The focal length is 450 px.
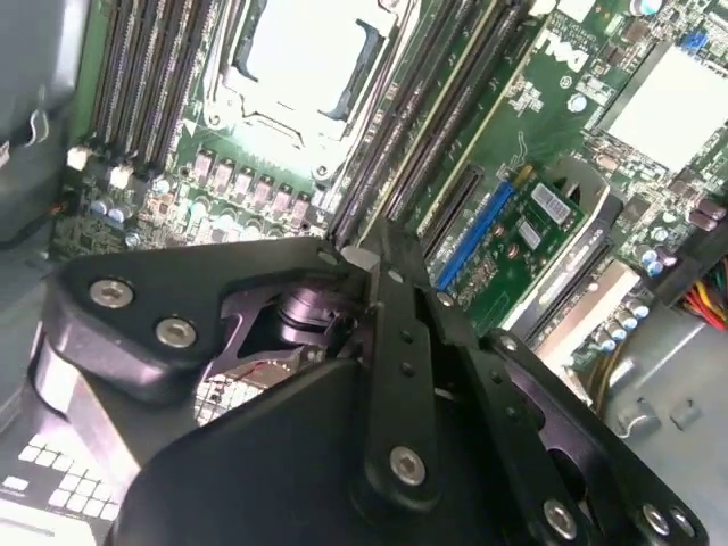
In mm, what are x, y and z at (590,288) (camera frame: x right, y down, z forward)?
(124, 10, 244)

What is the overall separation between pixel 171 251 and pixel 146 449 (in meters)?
0.040

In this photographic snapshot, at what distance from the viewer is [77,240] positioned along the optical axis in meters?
0.249

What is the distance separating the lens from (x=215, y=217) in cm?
24.0

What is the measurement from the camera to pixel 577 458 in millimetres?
101

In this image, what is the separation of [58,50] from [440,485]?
0.762ft

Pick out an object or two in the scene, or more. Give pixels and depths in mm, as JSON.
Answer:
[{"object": "silver processor socket", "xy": [303, 57], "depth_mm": 194}]

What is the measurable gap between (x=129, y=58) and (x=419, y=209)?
152mm

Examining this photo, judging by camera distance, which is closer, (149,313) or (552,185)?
(149,313)

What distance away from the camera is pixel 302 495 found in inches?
2.40

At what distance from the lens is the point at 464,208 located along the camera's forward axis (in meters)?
0.233

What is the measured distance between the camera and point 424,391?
83 mm

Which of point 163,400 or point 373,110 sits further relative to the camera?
point 373,110

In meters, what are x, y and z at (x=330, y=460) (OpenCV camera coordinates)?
(-0.005, 0.029, 0.068)

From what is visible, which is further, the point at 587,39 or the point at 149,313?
the point at 587,39

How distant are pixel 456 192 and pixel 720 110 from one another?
0.121m

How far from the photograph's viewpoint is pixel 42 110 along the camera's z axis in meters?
0.197

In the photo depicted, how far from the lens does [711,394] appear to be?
21.7cm
